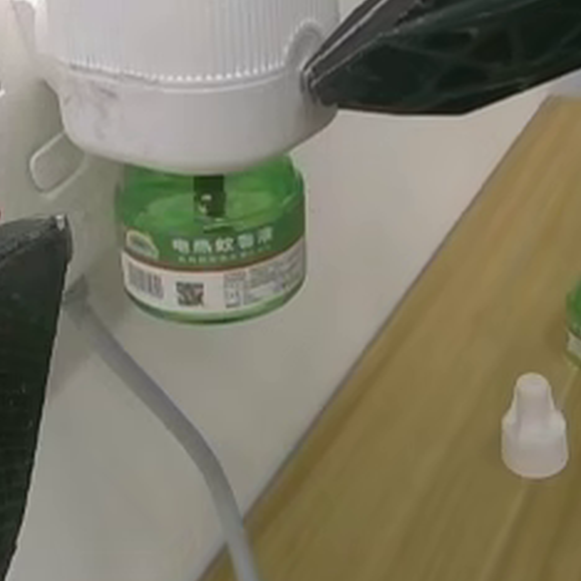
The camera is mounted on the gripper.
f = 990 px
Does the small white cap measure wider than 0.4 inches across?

Yes

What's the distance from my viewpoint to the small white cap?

15.7 inches

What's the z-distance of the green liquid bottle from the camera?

8.2 inches

